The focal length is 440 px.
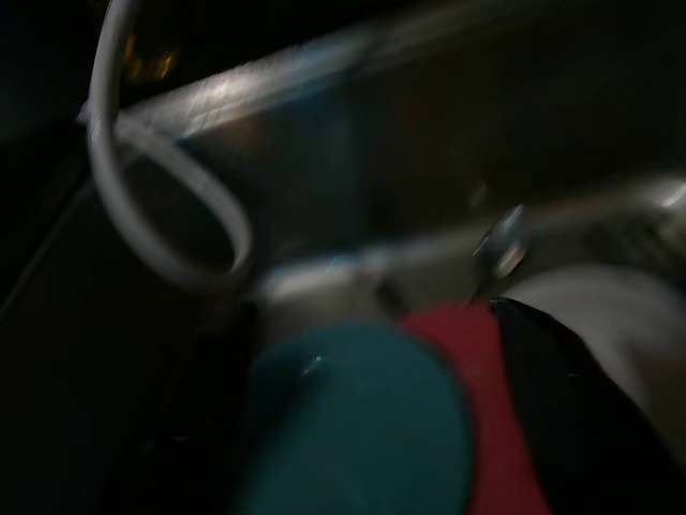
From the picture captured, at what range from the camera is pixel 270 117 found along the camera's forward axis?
0.34 m

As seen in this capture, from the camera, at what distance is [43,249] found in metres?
0.30

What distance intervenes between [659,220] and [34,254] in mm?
473

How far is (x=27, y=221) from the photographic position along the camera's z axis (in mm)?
300

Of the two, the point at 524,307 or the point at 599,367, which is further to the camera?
the point at 524,307

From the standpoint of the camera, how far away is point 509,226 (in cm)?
40.1

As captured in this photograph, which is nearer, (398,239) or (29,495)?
(29,495)

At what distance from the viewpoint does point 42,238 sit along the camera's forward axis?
301 millimetres

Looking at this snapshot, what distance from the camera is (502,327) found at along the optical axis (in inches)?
3.99

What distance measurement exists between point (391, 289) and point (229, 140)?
19.6 centimetres

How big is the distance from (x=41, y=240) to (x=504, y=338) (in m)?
0.32

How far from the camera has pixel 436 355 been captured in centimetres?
31.3

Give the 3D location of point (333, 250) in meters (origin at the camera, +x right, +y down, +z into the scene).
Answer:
(-0.011, 0.004, 0.442)

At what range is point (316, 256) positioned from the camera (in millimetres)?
444

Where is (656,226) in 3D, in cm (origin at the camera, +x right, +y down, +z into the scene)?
(25.5, -1.5, 35.4)

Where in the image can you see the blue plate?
(354, 430)

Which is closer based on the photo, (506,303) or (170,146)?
(506,303)

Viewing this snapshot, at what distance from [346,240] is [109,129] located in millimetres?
249
